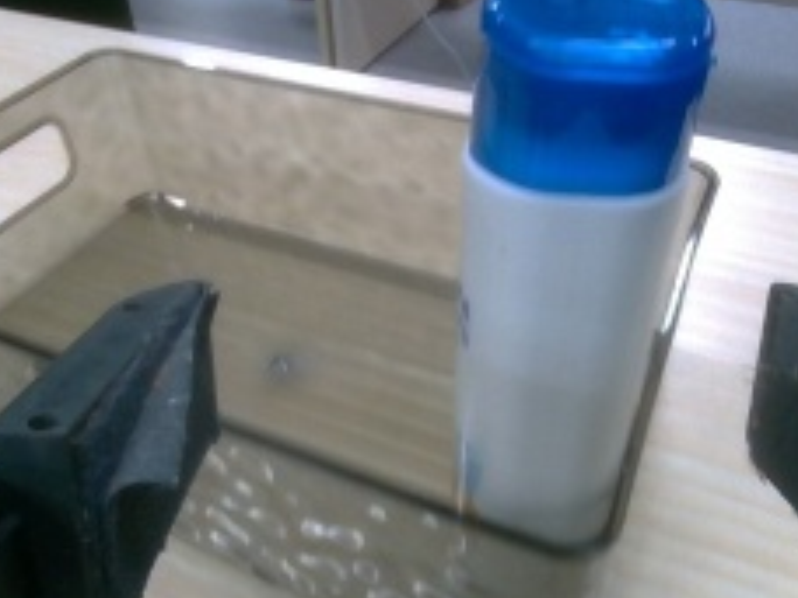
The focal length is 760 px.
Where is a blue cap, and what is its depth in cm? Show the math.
Pixel: (596, 22)
Edges: (489, 65), (702, 84)
Apparent size = sqrt((702 - 489)^2 + (84 - 65)^2) = 214 px
Physical size ≈ 2.9 cm
Depth = focal length * physical size / apparent size = 760 * 2.9 / 214 = 10.3 cm
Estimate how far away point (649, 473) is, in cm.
25.0
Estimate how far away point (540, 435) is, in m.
0.14
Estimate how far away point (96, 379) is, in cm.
7.4
